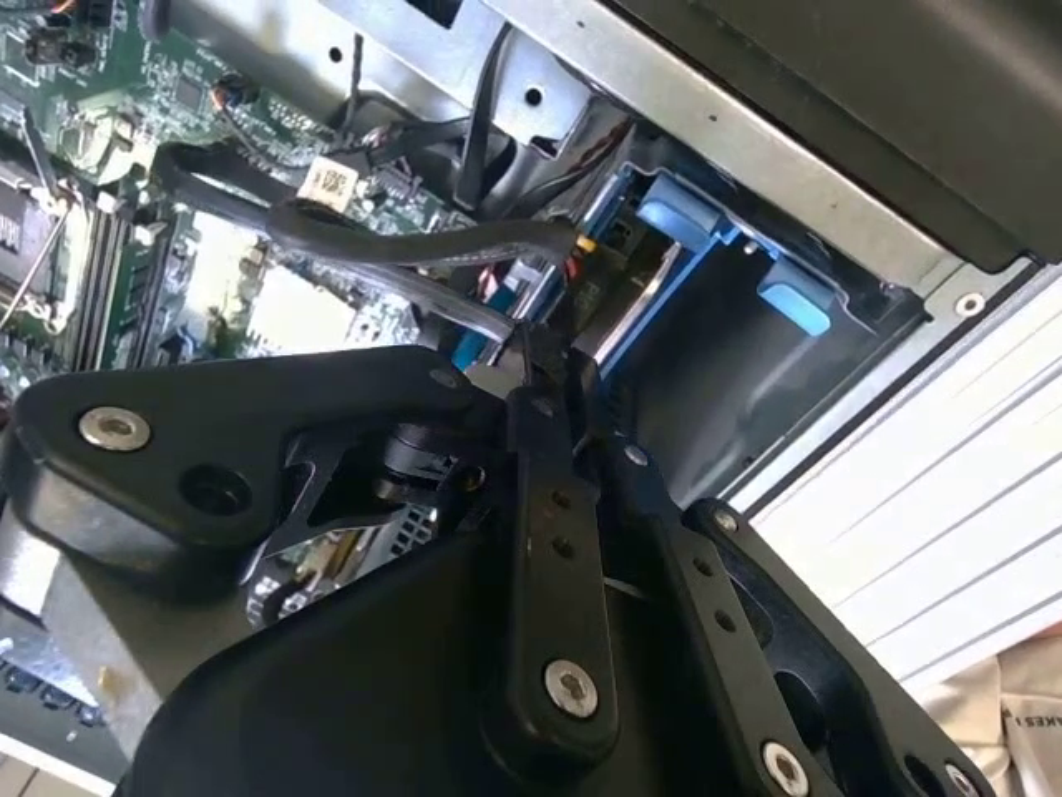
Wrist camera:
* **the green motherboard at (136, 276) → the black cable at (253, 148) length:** 3.5 in
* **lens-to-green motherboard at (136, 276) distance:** 12.4 in
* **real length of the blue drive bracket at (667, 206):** 0.6 in
